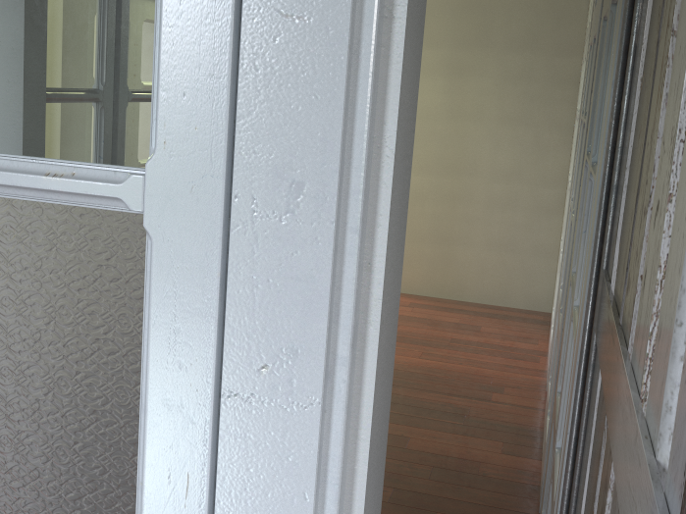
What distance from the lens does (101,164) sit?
2.62 ft

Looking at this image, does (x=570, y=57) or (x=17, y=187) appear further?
(x=570, y=57)

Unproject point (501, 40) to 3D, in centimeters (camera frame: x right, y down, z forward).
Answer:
(125, -170, 681)

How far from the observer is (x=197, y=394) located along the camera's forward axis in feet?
2.62

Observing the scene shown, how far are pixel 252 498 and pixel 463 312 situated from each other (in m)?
6.18

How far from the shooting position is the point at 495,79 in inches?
270

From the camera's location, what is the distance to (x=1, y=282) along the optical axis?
847 mm

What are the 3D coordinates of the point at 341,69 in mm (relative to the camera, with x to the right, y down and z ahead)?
(-2, -153, 703)

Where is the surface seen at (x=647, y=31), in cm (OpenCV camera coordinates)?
(51, -38, 146)

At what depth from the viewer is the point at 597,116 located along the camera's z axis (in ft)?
7.95

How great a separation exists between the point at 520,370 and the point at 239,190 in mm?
5022

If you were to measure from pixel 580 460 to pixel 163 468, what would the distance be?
3.73ft

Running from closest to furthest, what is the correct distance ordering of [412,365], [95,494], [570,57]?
[95,494], [412,365], [570,57]

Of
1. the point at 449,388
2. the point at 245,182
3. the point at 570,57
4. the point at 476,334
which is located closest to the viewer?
the point at 245,182

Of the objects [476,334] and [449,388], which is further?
[476,334]

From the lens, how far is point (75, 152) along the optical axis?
2.63 feet

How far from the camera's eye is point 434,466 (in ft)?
13.3

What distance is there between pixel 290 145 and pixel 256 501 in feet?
1.06

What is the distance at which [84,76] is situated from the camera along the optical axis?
31.0 inches

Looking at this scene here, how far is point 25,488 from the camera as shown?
0.88m

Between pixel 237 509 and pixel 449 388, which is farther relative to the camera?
pixel 449 388

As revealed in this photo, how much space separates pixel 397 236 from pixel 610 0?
186 cm

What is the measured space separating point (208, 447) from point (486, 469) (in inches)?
136
